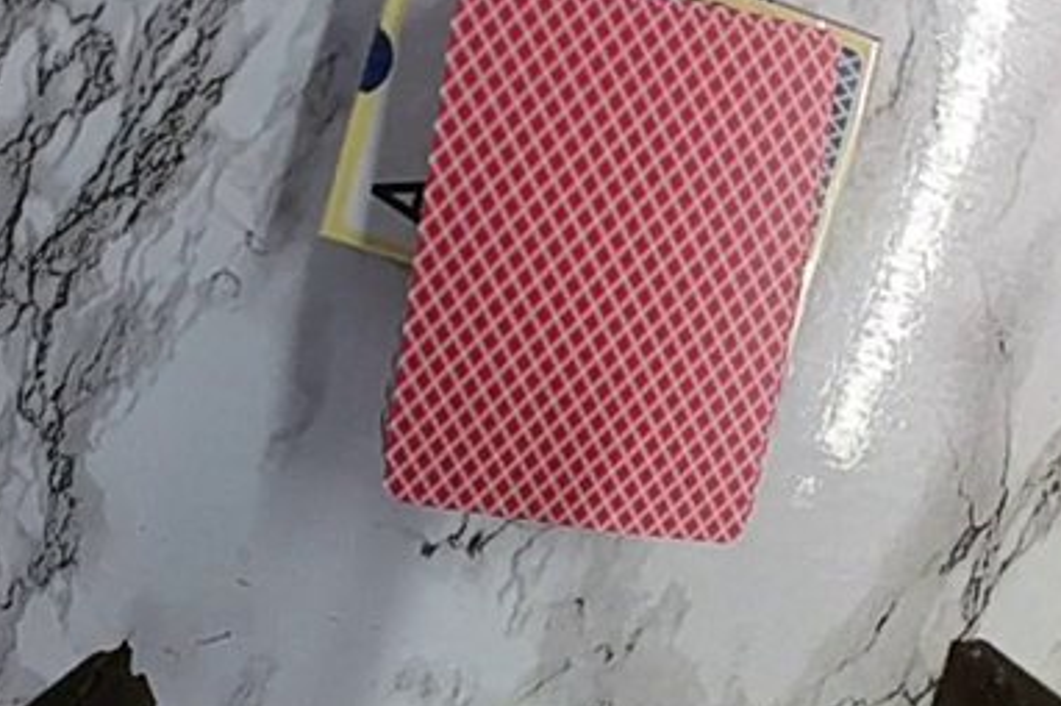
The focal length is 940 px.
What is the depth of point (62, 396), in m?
0.185
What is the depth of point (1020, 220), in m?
0.190
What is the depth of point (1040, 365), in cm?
19.2
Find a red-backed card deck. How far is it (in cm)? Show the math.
Pixel: (629, 165)
Opposite edges: (424, 228), (800, 289)
Apparent size = √((800 - 424)² + (289 - 228)²) = 381 px
Real size ≈ 6.3 cm
Depth = focal length · real size / apparent size = 940 · 6.3 / 381 = 15.5 cm
